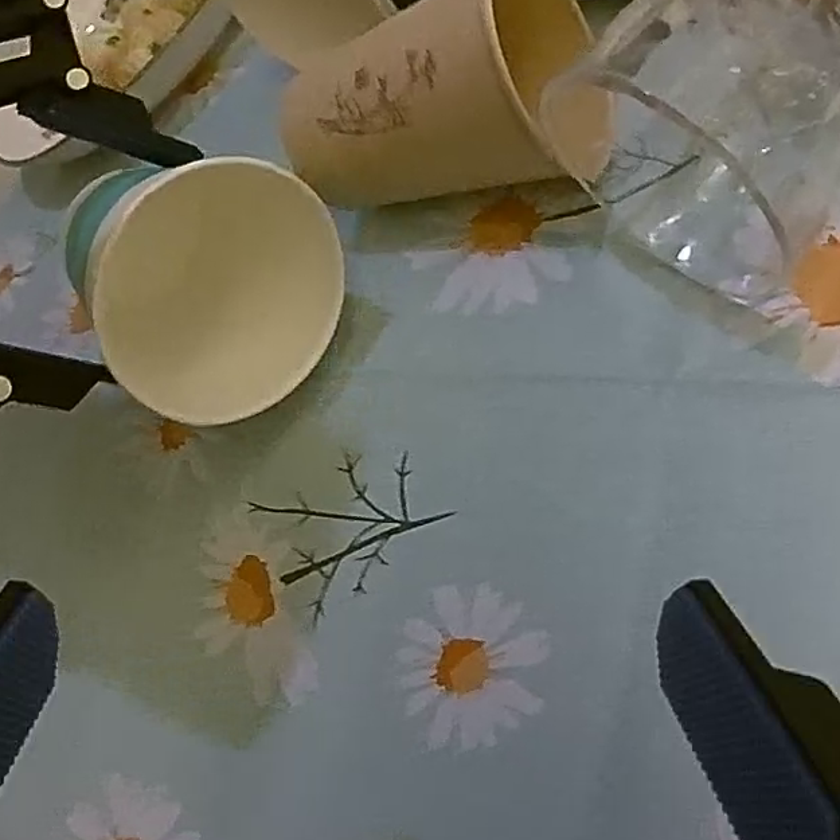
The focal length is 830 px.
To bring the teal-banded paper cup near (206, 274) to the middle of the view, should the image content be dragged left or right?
right

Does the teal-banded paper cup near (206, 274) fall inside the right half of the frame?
no

